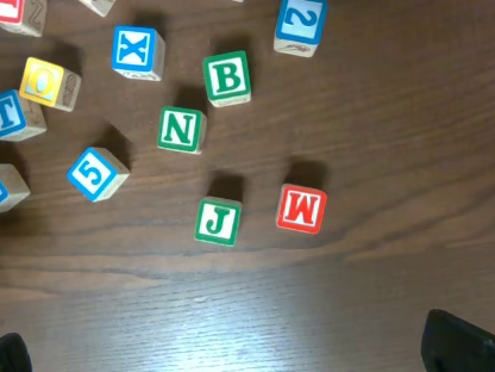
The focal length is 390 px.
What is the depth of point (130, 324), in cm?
32.9
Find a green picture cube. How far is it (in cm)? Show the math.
Location: (225, 67)
Opposite edges: (223, 53), (232, 104)
Size in the image = √((232 - 223)² + (104 - 53)²) = 52 px
Physical size ≈ 3.4 cm
Depth = focal length · physical size / size in the image = 390 · 3.4 / 52 = 25.5 cm
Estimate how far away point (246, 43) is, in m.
0.292
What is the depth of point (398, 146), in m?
0.288
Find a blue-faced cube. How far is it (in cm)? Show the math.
Location: (138, 54)
Opposite edges: (113, 51), (164, 55)
Size in the image = √((164 - 113)² + (55 - 51)²) = 51 px
Physical size ≈ 3.6 cm
Depth = focal length · physical size / size in the image = 390 · 3.6 / 51 = 27.5 cm
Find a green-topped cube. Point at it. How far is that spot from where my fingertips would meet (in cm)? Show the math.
Where the fingertips would meet: pixel (211, 355), depth ≈ 9.5 cm
Green-topped cube: pixel (183, 121), depth ≈ 27.3 cm
Forward = object depth - fingertip depth = 27.3 - 9.5 = 17.8 cm
Right of the fingertips ≈ -2.0 cm
Down from the fingertips ≈ -10.0 cm
Distance = √(forward² + right² + down²) = √(17.8² + (-2.0)² + (-10.0)²) = 20.5 cm
